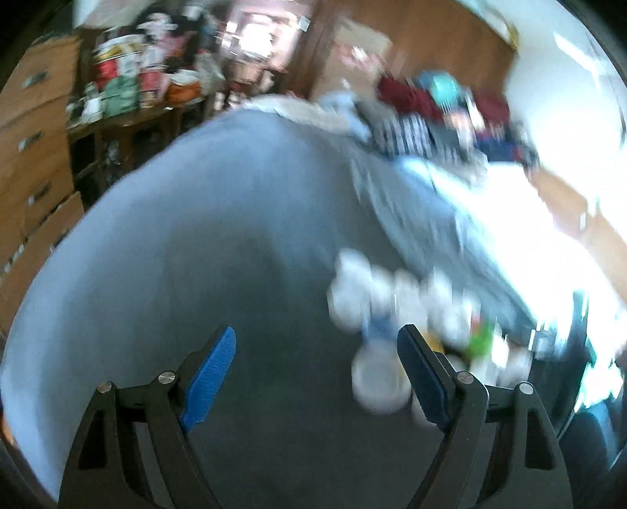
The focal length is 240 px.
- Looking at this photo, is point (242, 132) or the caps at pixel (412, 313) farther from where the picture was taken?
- point (242, 132)
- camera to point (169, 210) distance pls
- It's 20 cm away.
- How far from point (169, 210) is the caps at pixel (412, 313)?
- roughly 24 cm
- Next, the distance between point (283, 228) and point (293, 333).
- Estimated: 12 cm.
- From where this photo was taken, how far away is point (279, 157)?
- About 38 cm.
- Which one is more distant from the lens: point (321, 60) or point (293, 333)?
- That's point (321, 60).
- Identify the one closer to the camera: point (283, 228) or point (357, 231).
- Closer: point (283, 228)
